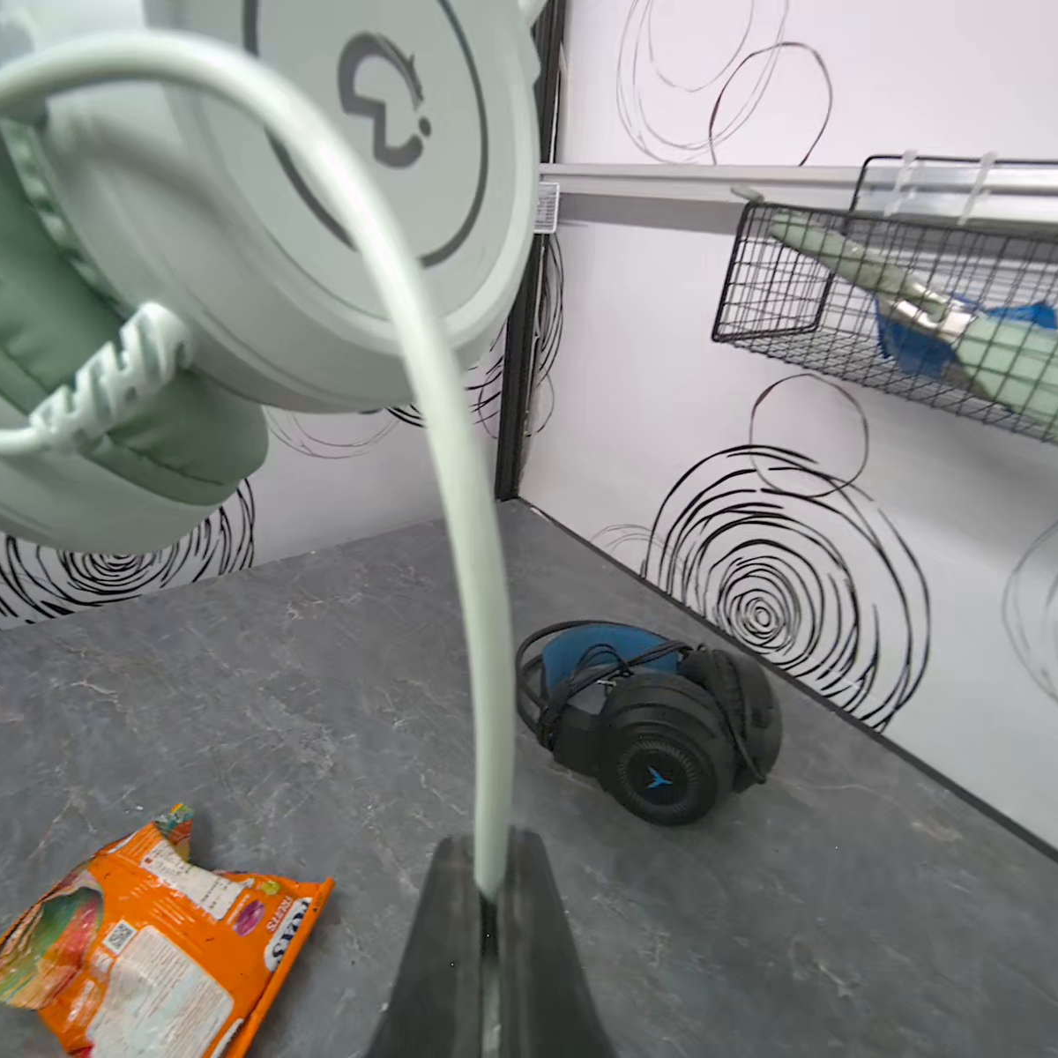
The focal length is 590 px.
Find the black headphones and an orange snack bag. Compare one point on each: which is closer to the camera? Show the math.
Black headphones: at (676, 743), depth ~ 40.5 cm
Orange snack bag: at (147, 957), depth ~ 30.3 cm
Depths: 30.3 < 40.5
Closer to the camera: orange snack bag
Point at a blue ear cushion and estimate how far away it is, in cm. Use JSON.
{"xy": [588, 637], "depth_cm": 56.9}
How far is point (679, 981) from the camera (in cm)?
35.6
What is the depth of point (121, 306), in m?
0.11
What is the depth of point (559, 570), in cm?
74.8
